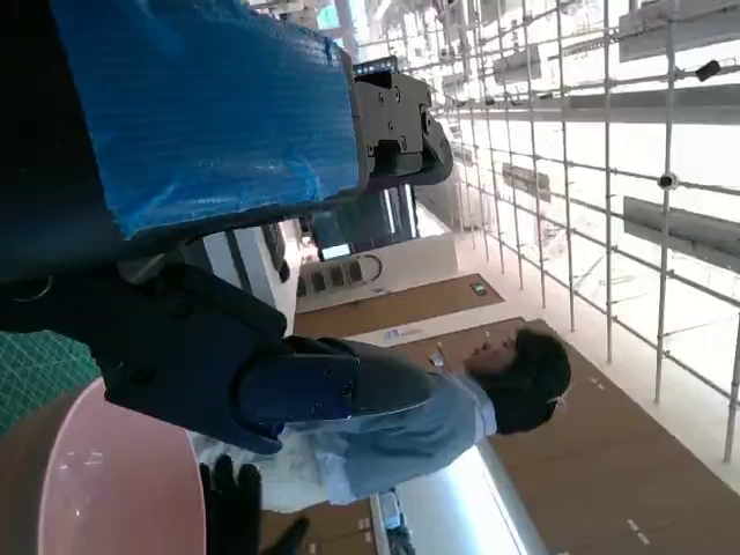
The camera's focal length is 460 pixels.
Input: The point at (670, 221) is how far from the camera in metres?
Output: 2.78 meters.
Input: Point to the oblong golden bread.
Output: No oblong golden bread in this image.
Input: Is the point at (118, 470) nearer than 0.2 meters to the camera or not? Answer yes or no.
Output: No.
Input: depth check: the bowl vs the point at (642, 268), which is farther
Output: The point at (642, 268).
